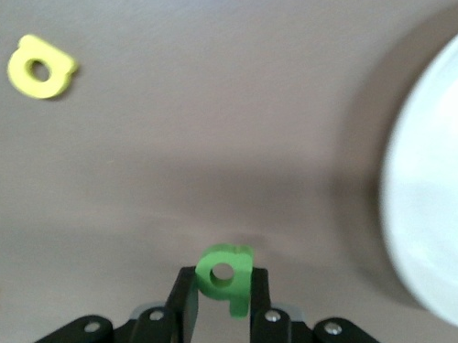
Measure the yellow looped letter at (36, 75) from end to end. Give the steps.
Actual size ≈ 2.7 cm
Endpoints: (25, 95), (54, 45)
Size in the image = √((54 − 25)² + (95 − 45)²) = 58 px
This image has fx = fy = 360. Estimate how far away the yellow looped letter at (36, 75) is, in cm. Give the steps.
Depth = focal length × actual size ÷ size in the image = 360 × 2.7 ÷ 58 = 16.8 cm
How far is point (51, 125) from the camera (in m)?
0.177
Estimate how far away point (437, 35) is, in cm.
18.8
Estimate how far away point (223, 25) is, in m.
0.176
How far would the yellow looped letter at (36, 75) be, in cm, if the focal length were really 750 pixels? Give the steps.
Depth = focal length × actual size ÷ size in the image = 750 × 2.7 ÷ 58 = 34.9 cm
